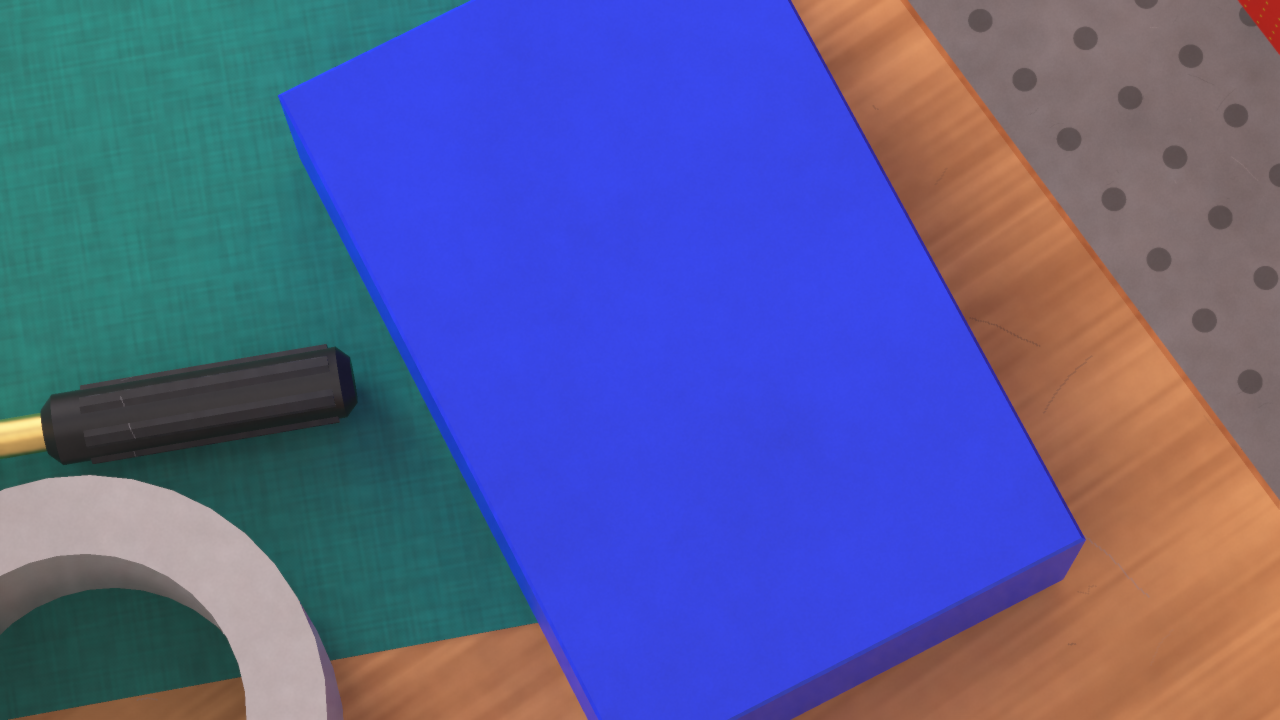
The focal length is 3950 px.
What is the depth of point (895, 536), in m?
0.893
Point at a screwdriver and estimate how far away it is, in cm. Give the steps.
Location: (188, 407)
Edges: (169, 370), (182, 448)
Span in pixels = √((182 - 169)² + (448 - 370)²) = 79 px
Actual span ≈ 1.9 cm
Depth = focal length · actual span / span in pixels = 3950 · 1.9 / 79 = 95.0 cm
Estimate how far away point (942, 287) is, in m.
0.905
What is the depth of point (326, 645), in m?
0.945
